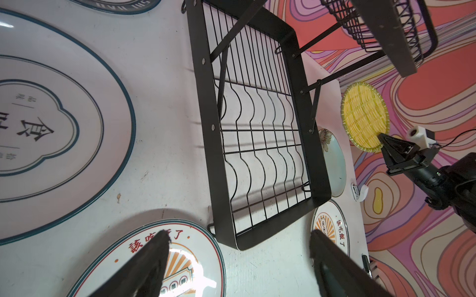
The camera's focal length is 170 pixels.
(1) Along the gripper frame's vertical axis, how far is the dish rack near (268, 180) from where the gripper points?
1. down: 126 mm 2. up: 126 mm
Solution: 1
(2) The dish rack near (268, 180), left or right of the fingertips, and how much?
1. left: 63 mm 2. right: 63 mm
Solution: 2
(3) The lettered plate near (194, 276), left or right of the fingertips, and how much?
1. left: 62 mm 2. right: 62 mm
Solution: 1
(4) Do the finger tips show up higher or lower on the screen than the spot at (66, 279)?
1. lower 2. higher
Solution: 2
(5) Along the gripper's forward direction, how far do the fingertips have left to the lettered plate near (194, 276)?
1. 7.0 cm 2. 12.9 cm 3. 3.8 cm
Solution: 1
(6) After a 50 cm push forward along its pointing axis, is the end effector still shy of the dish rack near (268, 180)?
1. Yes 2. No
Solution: 2
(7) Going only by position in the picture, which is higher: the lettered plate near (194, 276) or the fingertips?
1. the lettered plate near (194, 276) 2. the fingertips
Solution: 2
